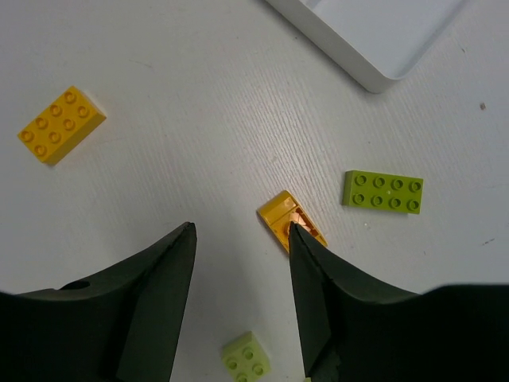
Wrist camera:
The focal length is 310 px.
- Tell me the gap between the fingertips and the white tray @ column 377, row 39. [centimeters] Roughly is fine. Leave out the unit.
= 24
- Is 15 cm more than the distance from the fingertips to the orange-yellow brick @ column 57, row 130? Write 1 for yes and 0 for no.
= 0
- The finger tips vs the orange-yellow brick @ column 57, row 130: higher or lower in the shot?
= lower
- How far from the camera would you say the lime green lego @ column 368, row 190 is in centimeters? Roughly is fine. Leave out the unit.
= 27
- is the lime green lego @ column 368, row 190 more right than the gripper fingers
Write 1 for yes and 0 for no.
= 1
